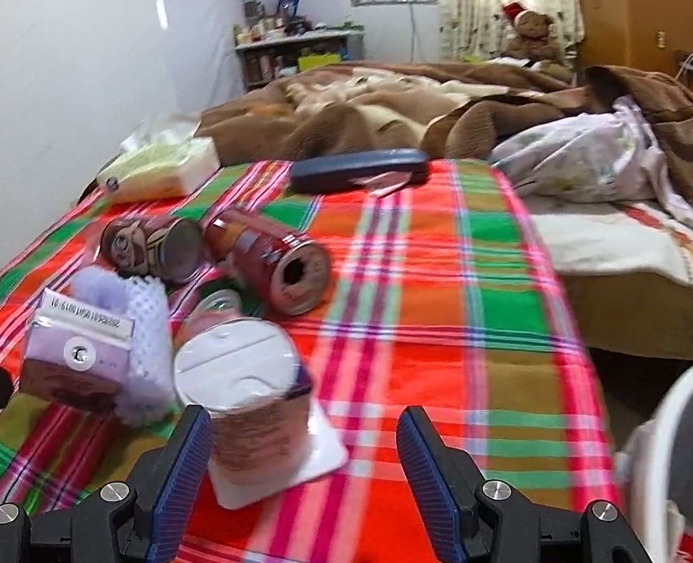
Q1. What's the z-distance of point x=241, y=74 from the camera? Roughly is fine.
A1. 213 cm.

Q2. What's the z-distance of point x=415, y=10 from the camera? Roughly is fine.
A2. 207 cm.

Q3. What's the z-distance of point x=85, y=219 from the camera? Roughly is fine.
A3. 42 cm.

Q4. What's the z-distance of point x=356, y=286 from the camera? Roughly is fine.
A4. 26 cm.

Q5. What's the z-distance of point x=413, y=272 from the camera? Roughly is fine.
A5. 27 cm.

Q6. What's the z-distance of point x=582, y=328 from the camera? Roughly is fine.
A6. 52 cm.

